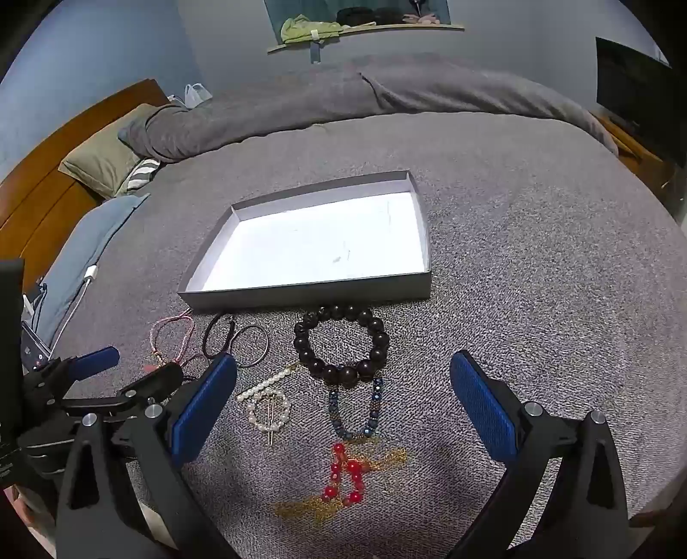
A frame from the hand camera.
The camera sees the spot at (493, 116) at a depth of 20.3 inches.
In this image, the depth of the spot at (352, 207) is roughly 14.3 inches.
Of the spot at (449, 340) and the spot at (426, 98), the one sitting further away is the spot at (426, 98).
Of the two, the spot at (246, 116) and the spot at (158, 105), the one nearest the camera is the spot at (246, 116).
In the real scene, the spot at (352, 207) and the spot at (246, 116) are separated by 26.1 inches, point to point.
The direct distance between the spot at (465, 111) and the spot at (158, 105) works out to 70.4 inches.
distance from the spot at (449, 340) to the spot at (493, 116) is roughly 26.0 inches
